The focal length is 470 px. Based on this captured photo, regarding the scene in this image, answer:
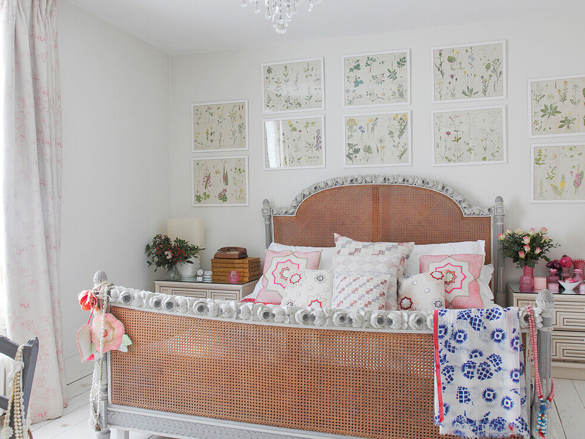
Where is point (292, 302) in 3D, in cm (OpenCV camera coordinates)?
(0, 53, 300)

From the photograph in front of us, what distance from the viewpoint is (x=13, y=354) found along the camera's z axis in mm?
1256

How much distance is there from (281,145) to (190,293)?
4.97ft

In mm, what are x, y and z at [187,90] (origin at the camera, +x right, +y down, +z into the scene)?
(-1004, -1233, 4473)

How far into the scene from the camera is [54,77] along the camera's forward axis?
117 inches

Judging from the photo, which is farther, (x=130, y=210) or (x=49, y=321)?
(x=130, y=210)

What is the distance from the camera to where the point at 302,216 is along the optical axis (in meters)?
4.01

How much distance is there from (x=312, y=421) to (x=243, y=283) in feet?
6.84

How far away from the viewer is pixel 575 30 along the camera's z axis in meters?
3.57

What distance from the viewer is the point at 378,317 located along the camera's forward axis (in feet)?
5.84

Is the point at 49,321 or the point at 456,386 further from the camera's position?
the point at 49,321

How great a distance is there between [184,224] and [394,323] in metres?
2.75

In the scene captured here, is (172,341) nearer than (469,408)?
No

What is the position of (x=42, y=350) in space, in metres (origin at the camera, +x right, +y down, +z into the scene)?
(-1.47, 0.77, 2.73)

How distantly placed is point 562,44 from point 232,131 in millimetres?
2761

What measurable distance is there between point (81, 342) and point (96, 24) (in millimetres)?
2585

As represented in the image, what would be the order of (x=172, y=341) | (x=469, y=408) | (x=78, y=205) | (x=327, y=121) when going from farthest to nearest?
(x=327, y=121), (x=78, y=205), (x=172, y=341), (x=469, y=408)

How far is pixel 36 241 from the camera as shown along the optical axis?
274cm

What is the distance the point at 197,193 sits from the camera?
4431 mm

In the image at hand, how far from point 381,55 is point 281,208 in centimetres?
154

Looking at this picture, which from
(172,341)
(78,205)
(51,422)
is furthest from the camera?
(78,205)

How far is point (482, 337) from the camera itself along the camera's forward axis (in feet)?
5.53

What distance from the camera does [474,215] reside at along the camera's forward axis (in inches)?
145
